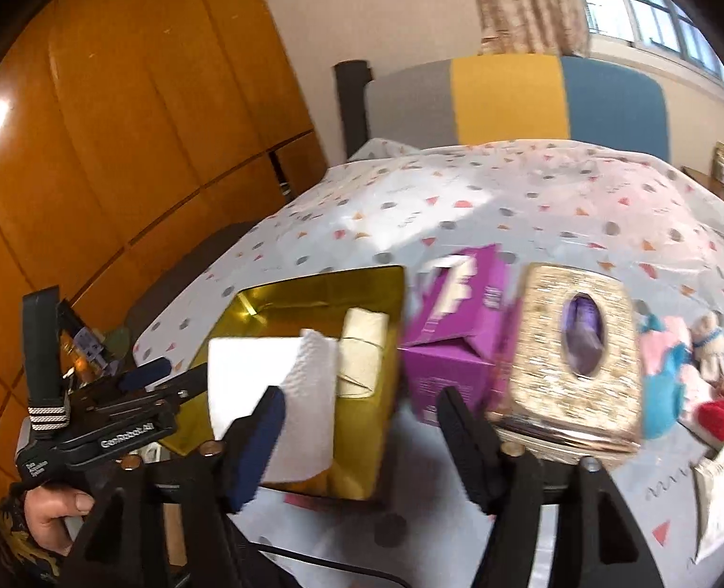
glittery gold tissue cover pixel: (x=576, y=360)
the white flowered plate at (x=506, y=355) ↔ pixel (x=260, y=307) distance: white flowered plate not visible
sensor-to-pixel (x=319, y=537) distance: 187 millimetres
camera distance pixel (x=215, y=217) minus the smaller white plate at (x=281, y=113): not in this picture
